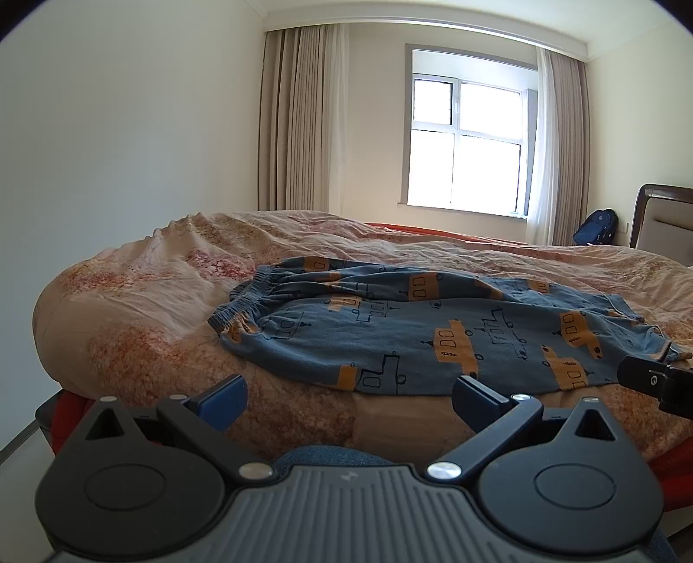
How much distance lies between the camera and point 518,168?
10.445 ft

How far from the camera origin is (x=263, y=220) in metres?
0.766

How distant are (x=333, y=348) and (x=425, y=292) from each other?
17.1cm

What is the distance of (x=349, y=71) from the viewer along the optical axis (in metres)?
2.501

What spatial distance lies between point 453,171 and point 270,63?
2291mm

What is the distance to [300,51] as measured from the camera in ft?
7.682

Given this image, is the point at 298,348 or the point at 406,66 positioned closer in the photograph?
the point at 298,348

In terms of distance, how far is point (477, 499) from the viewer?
0.163 feet

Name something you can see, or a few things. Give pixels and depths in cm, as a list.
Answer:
- bed [130,347]: 27.6 cm

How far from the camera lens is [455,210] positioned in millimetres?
2831

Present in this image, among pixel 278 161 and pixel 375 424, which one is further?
pixel 278 161

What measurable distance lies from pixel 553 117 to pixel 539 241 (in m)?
1.249

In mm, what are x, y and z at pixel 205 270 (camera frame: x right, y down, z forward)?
(-226, -46, 464)

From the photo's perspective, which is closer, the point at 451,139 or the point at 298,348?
the point at 298,348

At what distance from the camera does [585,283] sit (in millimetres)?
550

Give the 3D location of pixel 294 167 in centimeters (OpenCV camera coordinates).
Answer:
(-51.1, -121.3, 273.4)

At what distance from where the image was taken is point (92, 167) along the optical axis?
39.74 inches

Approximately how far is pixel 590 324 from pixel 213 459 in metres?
0.426
